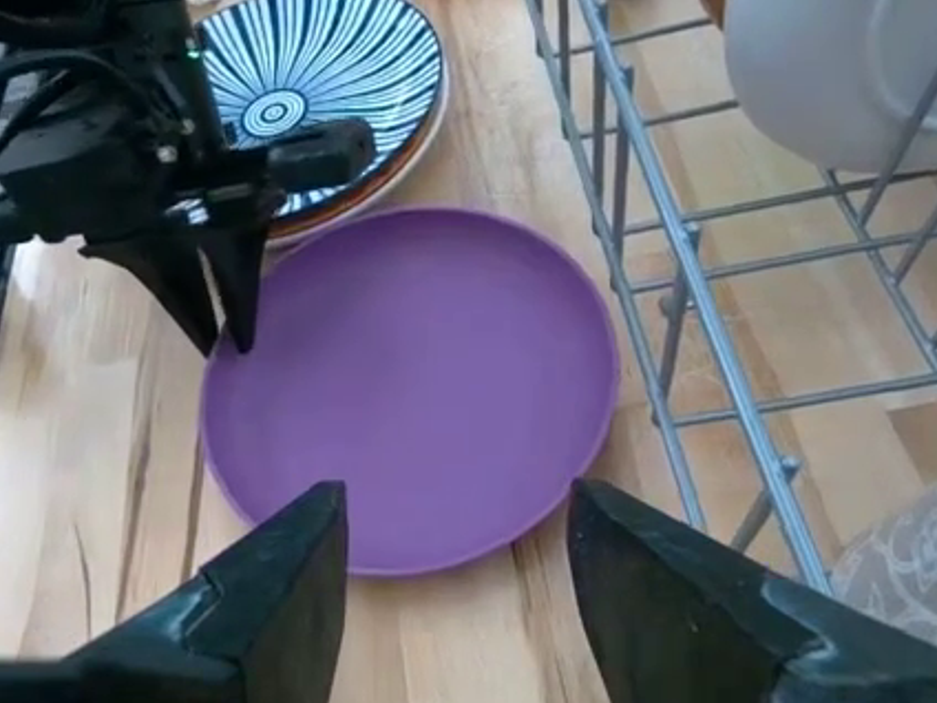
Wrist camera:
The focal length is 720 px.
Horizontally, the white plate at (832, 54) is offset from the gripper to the right.
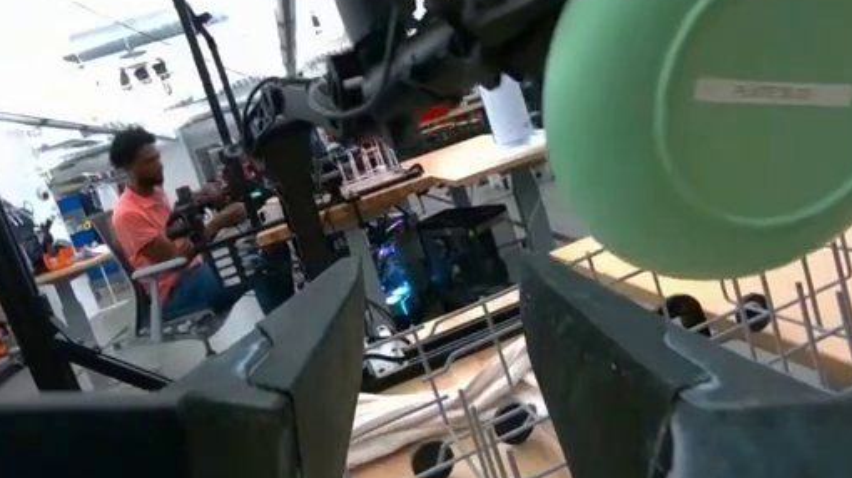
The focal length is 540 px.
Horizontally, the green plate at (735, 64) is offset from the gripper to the right.
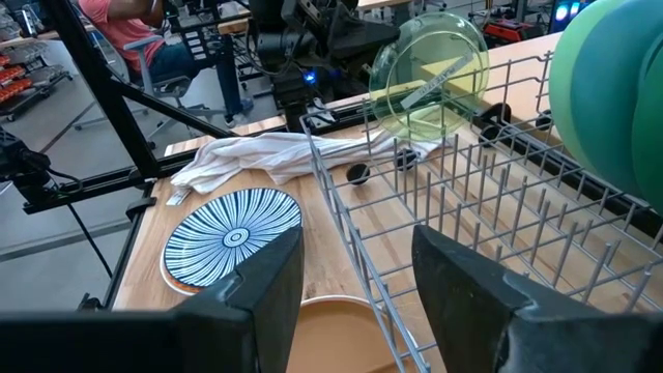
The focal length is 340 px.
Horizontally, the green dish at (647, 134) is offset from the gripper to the right.
